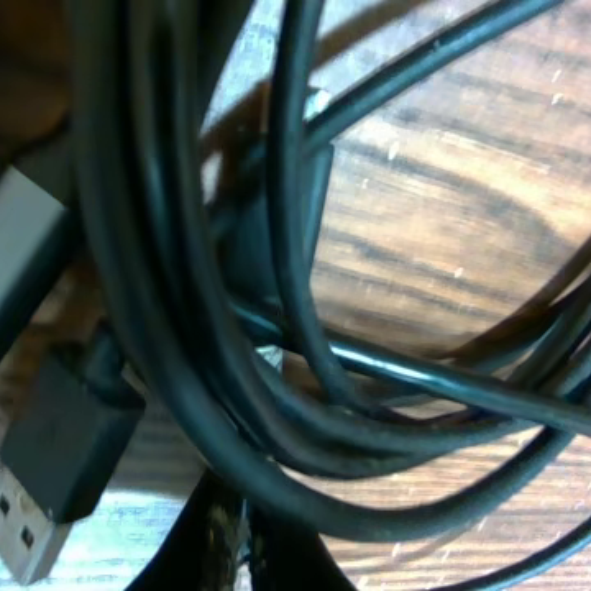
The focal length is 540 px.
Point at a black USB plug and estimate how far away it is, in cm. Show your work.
Location: (69, 434)
Edge pixels: (8, 427), (107, 479)
Span in the image = √((107 − 8)² + (479 − 427)²) = 112 px
Physical span ≈ 1.5 cm
Distance = focal length × physical span ÷ span in the image = 540 × 1.5 ÷ 112 = 7.2 cm
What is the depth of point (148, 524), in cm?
9.6
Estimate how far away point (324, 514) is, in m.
0.073
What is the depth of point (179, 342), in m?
0.060
